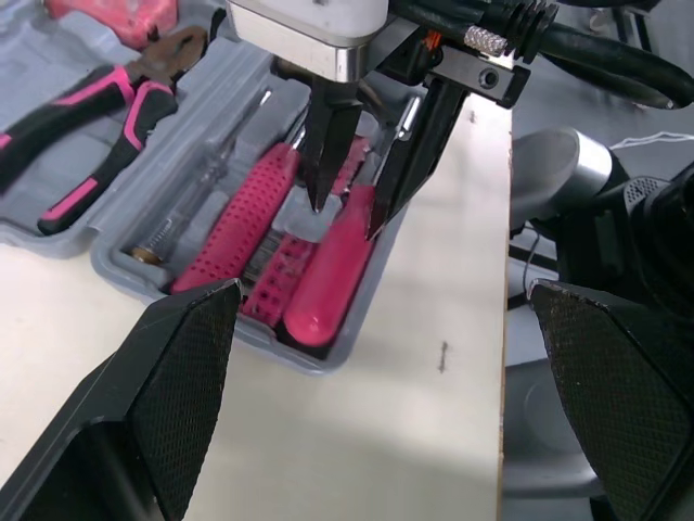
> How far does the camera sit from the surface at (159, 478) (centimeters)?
6.2 centimeters
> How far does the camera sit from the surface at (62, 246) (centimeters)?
18.0 centimeters
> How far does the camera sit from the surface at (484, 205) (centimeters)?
26.6 centimeters
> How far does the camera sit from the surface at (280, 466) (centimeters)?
17.0 centimeters
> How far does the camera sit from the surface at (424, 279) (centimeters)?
22.8 centimeters
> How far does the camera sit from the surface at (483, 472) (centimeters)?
18.8 centimeters
